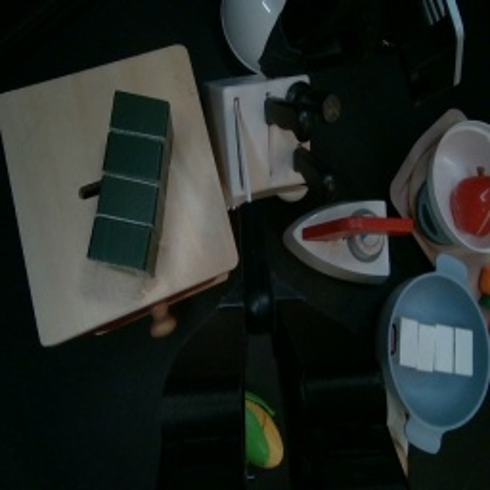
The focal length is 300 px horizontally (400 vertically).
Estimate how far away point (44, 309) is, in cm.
20.3
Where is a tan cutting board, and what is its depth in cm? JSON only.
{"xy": [79, 173], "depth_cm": 21.6}
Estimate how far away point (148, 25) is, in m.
0.349
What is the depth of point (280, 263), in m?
0.341
